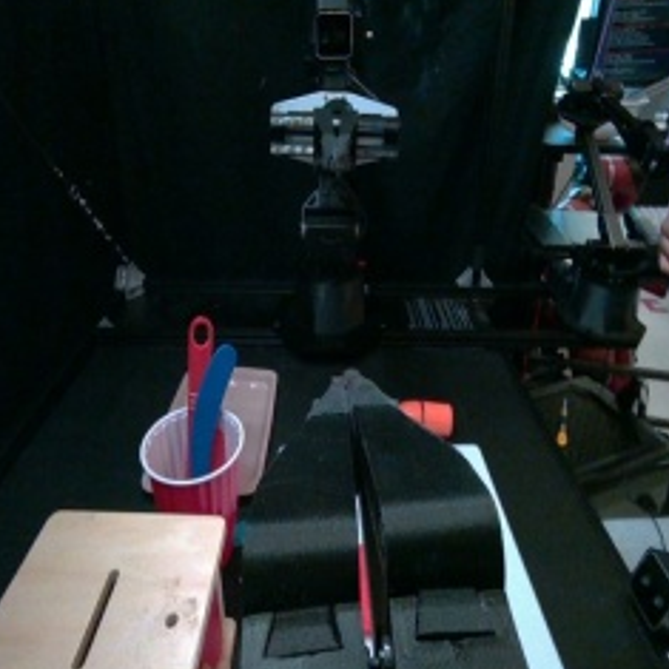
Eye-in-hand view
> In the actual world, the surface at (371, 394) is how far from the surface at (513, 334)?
67 cm
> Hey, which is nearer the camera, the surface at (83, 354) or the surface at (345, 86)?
the surface at (345, 86)
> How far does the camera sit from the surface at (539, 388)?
90 cm
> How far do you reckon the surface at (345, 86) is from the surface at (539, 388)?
61 cm
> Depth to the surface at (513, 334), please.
73 cm
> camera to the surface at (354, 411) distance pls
12 cm
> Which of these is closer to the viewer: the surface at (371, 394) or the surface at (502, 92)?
the surface at (371, 394)
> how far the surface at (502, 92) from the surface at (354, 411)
76 cm
